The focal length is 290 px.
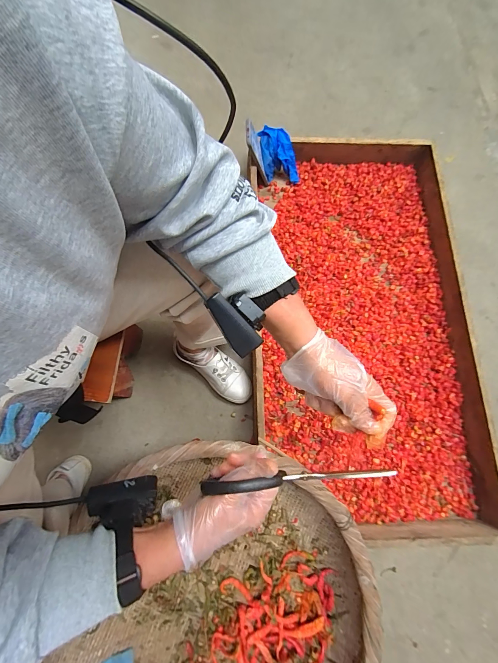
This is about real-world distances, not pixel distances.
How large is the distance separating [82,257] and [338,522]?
52.9 cm

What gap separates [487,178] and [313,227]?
0.599 metres

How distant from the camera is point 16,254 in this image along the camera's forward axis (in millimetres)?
154

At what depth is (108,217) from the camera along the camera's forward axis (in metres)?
0.192

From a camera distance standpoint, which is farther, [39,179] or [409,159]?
[409,159]

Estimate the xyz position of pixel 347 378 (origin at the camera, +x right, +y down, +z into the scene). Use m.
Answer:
(0.094, 0.046, 0.289)

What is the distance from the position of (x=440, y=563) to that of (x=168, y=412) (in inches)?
27.56

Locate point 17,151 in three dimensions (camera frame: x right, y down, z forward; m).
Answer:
(-0.111, -0.086, 0.127)

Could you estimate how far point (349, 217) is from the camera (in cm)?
81.3

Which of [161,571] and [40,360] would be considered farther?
[161,571]

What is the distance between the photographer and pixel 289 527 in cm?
55.7

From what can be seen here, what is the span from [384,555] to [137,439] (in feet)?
2.045

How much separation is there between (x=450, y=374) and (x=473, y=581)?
1.471ft

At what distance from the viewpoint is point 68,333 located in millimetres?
210

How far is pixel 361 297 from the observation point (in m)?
0.760

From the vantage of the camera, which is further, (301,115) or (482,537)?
(301,115)

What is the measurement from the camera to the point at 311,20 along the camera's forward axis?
1.017 meters

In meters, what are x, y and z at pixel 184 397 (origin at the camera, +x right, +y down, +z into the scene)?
(-0.165, 0.166, 0.711)

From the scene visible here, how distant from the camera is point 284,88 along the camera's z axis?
3.110 ft

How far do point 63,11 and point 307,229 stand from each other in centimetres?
72.5

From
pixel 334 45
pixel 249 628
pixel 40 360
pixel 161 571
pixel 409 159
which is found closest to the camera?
pixel 40 360

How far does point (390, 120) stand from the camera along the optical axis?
0.949 meters

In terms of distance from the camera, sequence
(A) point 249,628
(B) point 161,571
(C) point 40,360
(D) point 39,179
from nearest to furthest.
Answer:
(D) point 39,179 → (C) point 40,360 → (B) point 161,571 → (A) point 249,628
